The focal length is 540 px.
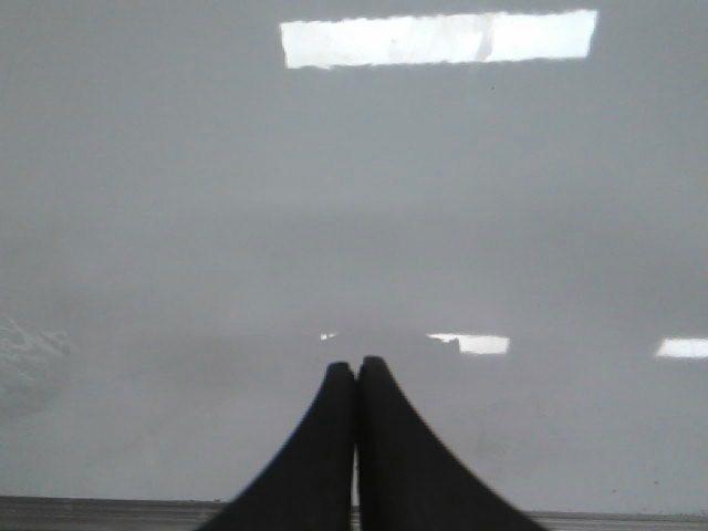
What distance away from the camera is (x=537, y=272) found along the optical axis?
294mm

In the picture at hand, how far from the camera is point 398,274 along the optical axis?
11.72 inches

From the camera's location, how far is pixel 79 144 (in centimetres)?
30.8

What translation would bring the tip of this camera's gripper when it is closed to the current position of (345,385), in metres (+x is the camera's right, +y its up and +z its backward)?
(-0.003, 0.007, 0.017)

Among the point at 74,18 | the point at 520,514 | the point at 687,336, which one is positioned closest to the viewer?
the point at 520,514

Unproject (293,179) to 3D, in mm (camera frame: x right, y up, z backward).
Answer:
(-36, 41, -302)

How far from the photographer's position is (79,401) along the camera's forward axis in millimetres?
303

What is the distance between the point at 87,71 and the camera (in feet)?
1.012

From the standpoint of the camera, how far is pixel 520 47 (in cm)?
29.8

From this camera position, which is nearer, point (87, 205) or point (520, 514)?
point (520, 514)

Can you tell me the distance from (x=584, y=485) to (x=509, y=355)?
0.078m

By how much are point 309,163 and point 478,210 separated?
9.7 cm

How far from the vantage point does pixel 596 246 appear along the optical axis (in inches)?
11.56

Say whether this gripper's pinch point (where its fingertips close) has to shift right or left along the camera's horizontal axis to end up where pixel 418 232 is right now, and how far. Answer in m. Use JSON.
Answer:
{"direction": "right", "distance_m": 0.033}

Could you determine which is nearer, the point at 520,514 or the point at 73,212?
the point at 520,514

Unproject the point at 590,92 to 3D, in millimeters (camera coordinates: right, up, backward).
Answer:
(126, 88, -296)

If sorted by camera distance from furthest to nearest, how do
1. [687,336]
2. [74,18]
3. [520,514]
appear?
[74,18], [687,336], [520,514]

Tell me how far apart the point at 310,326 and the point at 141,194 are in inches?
4.76

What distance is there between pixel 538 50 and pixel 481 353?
168 millimetres

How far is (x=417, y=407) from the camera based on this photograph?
295 mm

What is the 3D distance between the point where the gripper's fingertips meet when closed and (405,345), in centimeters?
18.1

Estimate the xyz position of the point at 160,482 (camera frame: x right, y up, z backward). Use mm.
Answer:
(-108, -125, -299)

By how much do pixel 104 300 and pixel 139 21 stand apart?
15.8 cm

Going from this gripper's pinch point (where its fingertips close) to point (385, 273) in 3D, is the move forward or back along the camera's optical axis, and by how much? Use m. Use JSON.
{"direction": "forward", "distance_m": 0.181}

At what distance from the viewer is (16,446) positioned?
30.3 cm

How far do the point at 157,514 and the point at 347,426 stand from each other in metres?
0.263

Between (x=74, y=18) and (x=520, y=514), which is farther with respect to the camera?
(x=74, y=18)
